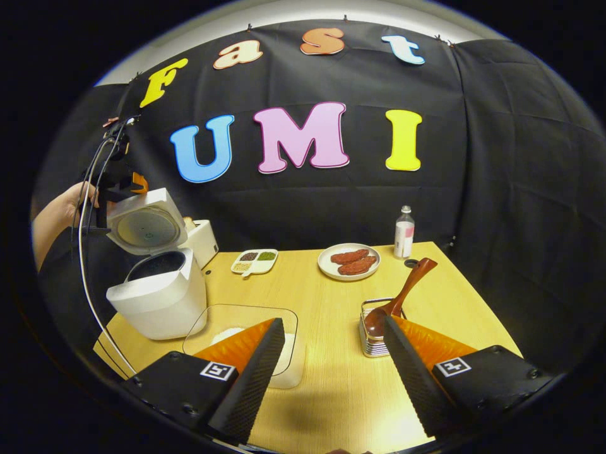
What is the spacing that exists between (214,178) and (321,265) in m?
0.590

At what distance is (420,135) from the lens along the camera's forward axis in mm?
670

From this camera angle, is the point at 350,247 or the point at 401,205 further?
the point at 401,205

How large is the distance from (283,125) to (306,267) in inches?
23.80

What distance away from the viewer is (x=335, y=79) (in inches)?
23.74

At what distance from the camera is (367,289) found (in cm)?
49.8

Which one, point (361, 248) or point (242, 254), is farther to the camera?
point (242, 254)

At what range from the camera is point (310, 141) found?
71.6 centimetres

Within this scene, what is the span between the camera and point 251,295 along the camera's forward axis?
0.545m

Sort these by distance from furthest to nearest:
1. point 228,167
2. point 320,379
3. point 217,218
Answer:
point 217,218 → point 228,167 → point 320,379

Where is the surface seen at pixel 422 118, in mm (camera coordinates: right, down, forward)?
(491, -547, 637)

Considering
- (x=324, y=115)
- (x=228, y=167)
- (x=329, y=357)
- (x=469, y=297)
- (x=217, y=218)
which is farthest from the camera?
(x=217, y=218)

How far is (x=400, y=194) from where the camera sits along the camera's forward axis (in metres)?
0.775

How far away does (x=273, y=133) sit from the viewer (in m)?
0.708

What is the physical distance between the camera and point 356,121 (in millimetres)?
674

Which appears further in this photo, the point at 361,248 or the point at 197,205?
the point at 197,205

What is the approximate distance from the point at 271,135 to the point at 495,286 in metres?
1.228

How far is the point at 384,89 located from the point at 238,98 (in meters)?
0.600

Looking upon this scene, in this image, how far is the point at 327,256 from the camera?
684 mm

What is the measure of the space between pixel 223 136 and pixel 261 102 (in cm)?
21.6

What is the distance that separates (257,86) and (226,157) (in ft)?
1.207

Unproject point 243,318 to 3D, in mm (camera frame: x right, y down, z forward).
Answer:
(-132, 216, 375)

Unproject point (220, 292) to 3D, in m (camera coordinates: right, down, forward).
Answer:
(-0.265, 0.228, 0.566)
